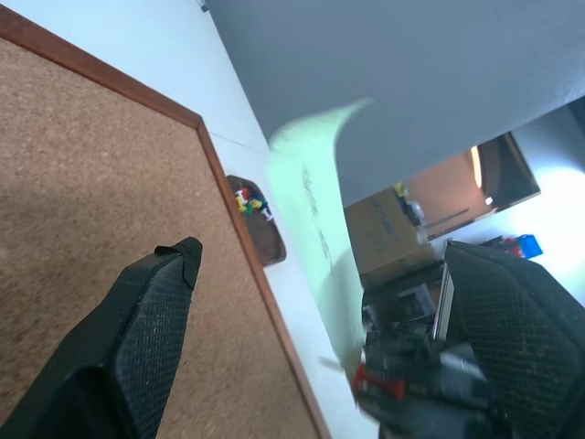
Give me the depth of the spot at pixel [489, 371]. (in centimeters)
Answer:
About 7.8 cm.
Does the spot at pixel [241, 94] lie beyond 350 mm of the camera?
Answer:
Yep.
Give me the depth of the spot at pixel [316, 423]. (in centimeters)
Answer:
About 27.3 cm.
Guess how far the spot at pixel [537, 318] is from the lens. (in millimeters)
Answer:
About 65 mm.
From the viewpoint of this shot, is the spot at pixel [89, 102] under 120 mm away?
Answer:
Nope.
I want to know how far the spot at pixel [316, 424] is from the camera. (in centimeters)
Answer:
About 27.2 cm.
